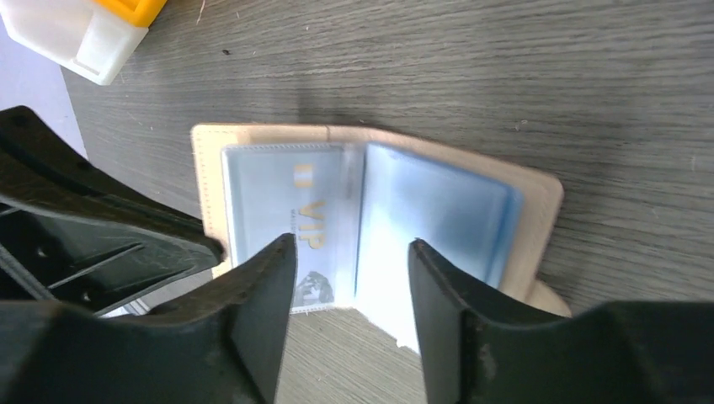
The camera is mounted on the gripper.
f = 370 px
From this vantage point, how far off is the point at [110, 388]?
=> about 4.1 cm
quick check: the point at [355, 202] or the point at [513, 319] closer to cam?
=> the point at [513, 319]
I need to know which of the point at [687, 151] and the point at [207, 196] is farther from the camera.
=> the point at [207, 196]
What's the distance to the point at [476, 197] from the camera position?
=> about 13.5 cm
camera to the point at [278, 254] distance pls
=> about 11.6 cm
